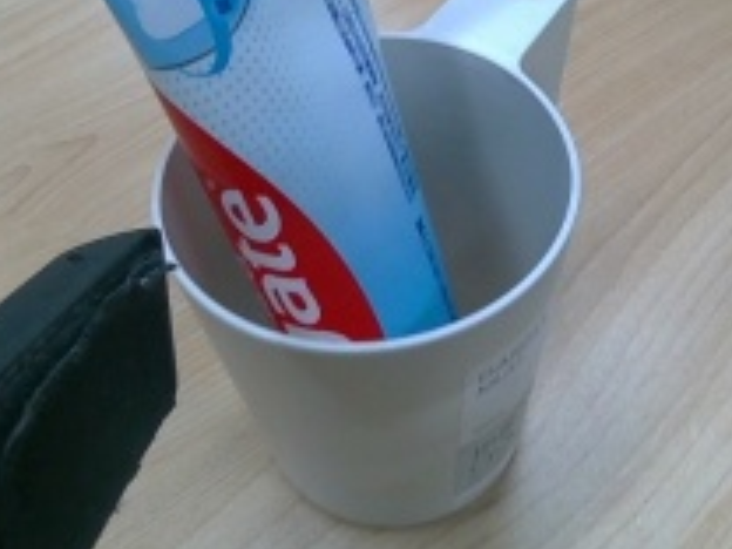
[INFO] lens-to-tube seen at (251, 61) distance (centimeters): 11.6
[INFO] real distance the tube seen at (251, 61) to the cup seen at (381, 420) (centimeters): 6.5
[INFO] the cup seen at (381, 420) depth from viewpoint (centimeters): 13.7
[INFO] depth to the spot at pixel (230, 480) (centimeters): 20.8
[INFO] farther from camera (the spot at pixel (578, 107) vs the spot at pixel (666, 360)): spot at pixel (578, 107)
